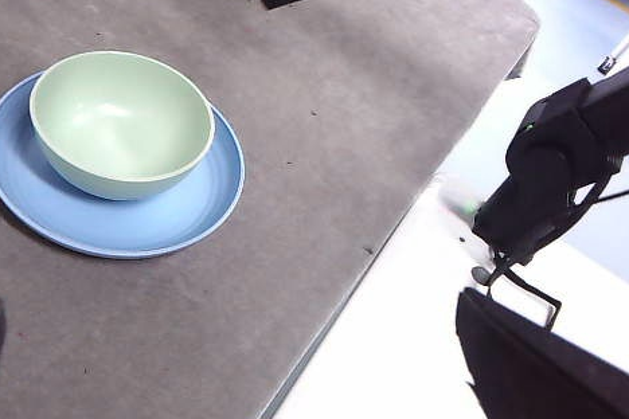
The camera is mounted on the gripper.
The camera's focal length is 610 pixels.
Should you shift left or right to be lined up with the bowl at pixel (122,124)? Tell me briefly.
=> Hmm, left.
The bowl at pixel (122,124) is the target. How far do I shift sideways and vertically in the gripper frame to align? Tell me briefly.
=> Move the gripper 9.4cm left and 7.8cm down.
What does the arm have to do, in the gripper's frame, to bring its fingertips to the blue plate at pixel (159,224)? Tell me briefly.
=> The gripper should go 5.7cm left, 13.6cm down and 31.1cm forward.
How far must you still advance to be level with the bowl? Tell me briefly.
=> Something like 38.6cm.
